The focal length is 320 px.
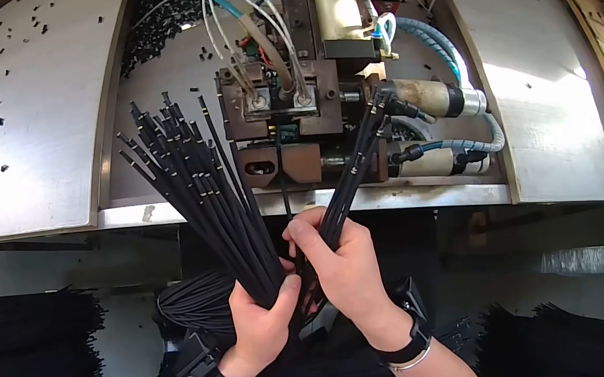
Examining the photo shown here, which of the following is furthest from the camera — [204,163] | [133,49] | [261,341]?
[133,49]

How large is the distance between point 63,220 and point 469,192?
486 mm

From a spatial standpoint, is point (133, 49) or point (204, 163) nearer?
point (204, 163)

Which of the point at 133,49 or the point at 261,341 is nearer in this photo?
the point at 261,341

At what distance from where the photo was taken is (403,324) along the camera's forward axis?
0.277 metres

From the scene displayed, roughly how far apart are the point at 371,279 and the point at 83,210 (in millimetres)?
325

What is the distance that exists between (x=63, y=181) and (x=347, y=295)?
14.09 inches

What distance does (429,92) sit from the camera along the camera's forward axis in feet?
0.920

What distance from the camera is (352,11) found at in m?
0.298

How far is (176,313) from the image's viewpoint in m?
0.440

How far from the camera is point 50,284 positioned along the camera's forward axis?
91.5 centimetres

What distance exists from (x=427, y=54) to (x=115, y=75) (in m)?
0.495

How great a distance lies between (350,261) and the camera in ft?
0.887

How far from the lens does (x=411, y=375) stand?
28.7cm

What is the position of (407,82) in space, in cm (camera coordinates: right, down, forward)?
(10.1, -10.3, 28.3)

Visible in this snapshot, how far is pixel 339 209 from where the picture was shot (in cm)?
27.0

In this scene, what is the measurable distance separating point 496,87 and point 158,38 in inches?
21.40

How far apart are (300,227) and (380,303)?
0.101 m

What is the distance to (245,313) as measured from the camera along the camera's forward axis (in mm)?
296

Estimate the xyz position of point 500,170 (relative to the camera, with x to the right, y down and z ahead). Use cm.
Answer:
(27.9, -3.6, 38.6)

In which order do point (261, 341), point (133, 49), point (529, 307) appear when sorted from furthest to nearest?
1. point (529, 307)
2. point (133, 49)
3. point (261, 341)

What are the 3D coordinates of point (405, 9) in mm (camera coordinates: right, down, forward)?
(207, -350, 524)
